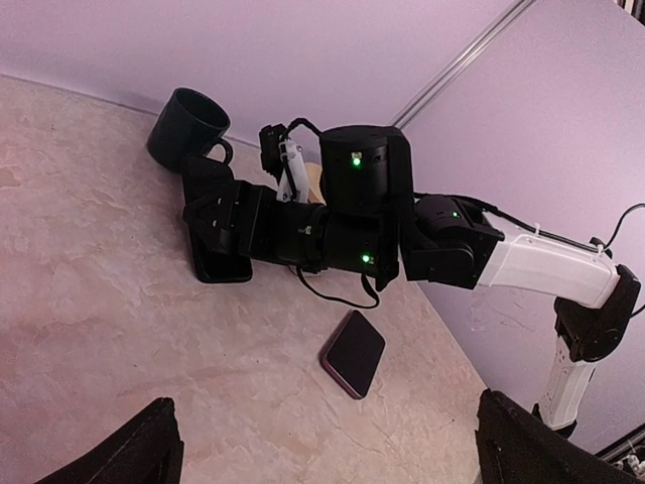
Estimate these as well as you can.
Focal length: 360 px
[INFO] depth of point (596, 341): 0.32 m
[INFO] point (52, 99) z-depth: 0.33 m
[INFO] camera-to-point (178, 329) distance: 0.29 m
